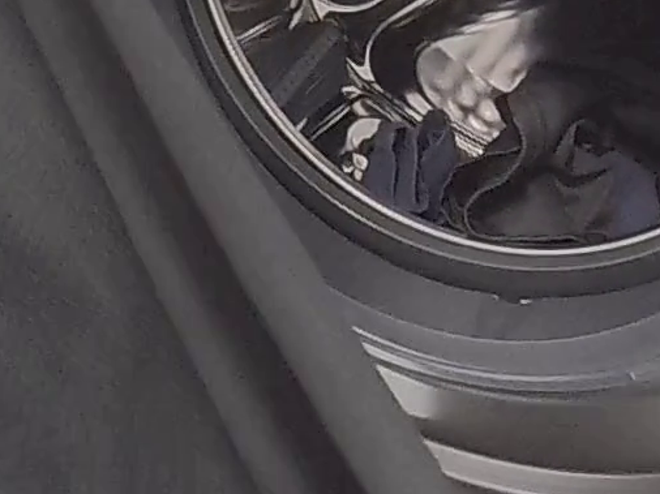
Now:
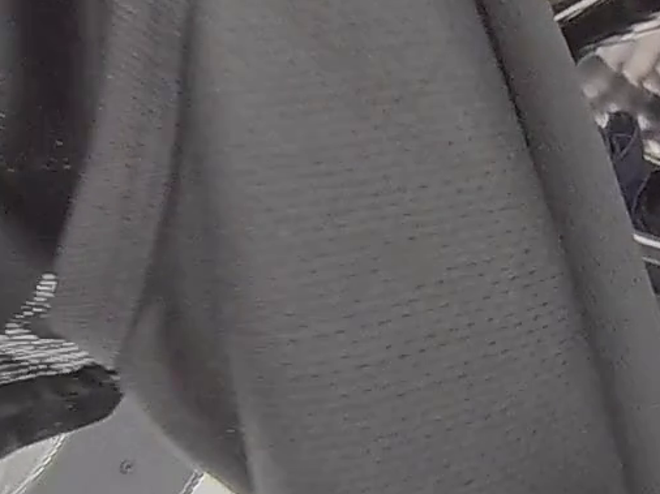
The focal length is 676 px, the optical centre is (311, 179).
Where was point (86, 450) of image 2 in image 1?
out of view
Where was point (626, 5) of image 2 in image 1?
out of view
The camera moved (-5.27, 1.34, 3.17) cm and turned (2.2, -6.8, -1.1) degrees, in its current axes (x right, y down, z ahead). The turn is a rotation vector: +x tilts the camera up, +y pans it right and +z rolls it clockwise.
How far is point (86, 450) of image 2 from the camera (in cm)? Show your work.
In image 1: out of view, so can't triangulate
Estimated depth: about 30.1 cm
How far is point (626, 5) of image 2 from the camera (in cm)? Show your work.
In image 1: out of view, so can't triangulate
Estimated depth: about 46.4 cm
